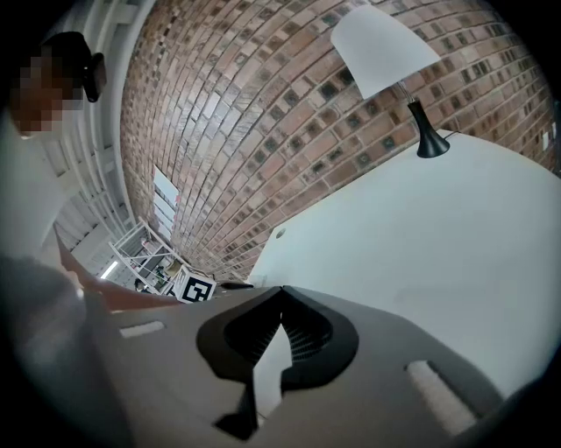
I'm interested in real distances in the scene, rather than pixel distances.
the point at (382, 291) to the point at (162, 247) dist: 2445 mm
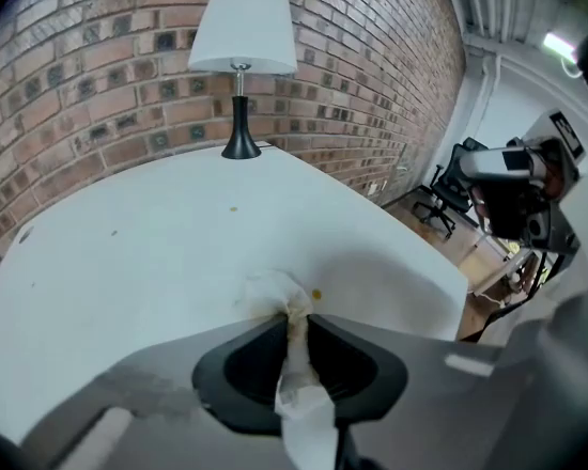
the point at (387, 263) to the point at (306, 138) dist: 567 mm
